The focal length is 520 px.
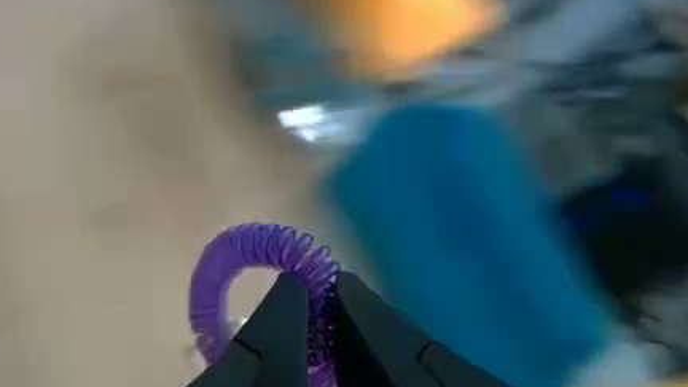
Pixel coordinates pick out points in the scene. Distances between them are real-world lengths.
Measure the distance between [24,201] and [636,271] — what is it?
278.5 centimetres

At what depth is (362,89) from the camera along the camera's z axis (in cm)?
31.6

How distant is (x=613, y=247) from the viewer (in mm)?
2558

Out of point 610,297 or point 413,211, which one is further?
point 610,297

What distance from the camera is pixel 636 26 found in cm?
262.6

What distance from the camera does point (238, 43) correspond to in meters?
0.348

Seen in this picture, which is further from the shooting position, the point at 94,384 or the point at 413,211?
the point at 413,211

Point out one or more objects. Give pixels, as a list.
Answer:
- purple ring (209, 295)

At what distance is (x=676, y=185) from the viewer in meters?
2.605

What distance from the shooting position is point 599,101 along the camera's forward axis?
277.2cm

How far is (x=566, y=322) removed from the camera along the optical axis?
368 millimetres

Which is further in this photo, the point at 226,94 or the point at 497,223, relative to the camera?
the point at 497,223

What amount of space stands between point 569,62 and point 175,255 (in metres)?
2.904

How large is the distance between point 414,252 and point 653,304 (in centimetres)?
274.4

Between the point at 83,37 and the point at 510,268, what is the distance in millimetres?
319

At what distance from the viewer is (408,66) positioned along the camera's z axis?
0.323 m

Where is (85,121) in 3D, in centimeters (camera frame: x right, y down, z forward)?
(-12.8, -3.6, 24.3)

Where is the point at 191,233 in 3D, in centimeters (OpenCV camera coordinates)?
(-7.7, 2.0, 25.4)
